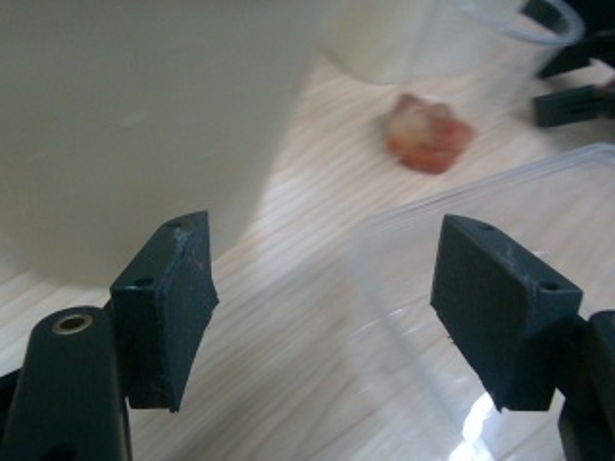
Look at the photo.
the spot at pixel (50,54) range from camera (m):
0.083
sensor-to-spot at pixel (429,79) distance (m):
0.327
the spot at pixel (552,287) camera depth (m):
0.074
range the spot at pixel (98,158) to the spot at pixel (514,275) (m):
0.104
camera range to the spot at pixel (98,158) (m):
0.110
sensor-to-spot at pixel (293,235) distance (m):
0.203
